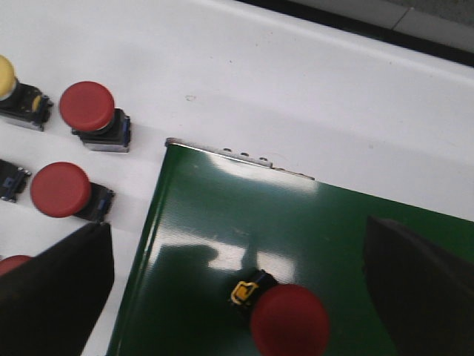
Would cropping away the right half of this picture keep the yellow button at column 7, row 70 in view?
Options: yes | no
yes
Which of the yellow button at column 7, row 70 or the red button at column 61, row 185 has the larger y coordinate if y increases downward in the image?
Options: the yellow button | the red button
the red button
